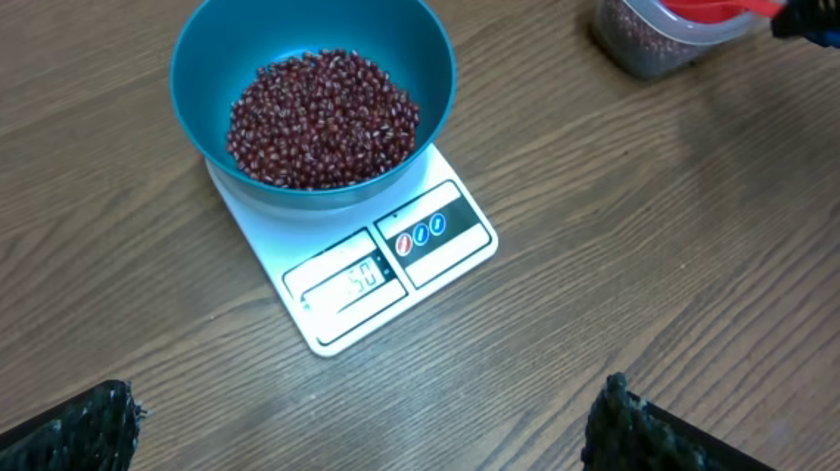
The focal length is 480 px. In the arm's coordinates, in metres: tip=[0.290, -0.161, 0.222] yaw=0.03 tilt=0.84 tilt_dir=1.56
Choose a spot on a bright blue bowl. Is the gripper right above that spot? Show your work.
Bright blue bowl: at (277, 15)
Going straight down, the gripper lands at: (351, 425)
Offset right in the picture ≈ -0.058 m
Offset up in the picture ≈ 0.264 m
Picture right, in the arm's axes = (cos(yaw), sin(yaw)) = (cos(0.03), sin(0.03)) = (1.000, 0.030)
Picture up, in the arm's axes = (-sin(yaw), cos(yaw)) = (-0.030, 1.000)
Move = offset right × picture right + offset up × picture up = -0.058 × (1.000, 0.030) + 0.264 × (-0.030, 1.000) = (-0.066, 0.262) m
Target = tip + move = (0.290, -0.161) + (-0.066, 0.262) = (0.224, 0.101) m
Length of the move = √((-0.066)² + 0.262²) = 0.270 m
Lined up (within 0.02 m)? 0.270 ≥ 0.02, so no
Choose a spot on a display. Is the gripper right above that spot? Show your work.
Display: at (360, 277)
Going straight down, the gripper lands at: (351, 425)
Offset right in the picture ≈ 0.004 m
Offset up in the picture ≈ 0.094 m
Picture right, in the arm's axes = (cos(yaw), sin(yaw)) = (cos(0.03), sin(0.03)) = (1.000, 0.030)
Picture up, in the arm's axes = (-sin(yaw), cos(yaw)) = (-0.030, 1.000)
Move = offset right × picture right + offset up × picture up = 0.004 × (1.000, 0.030) + 0.094 × (-0.030, 1.000) = (0.001, 0.094) m
Target = tip + move = (0.290, -0.161) + (0.001, 0.094) = (0.291, -0.067) m
Length of the move = √(0.001² + 0.094²) = 0.094 m
Lined up (within 0.02 m)? 0.094 ≥ 0.02, so no
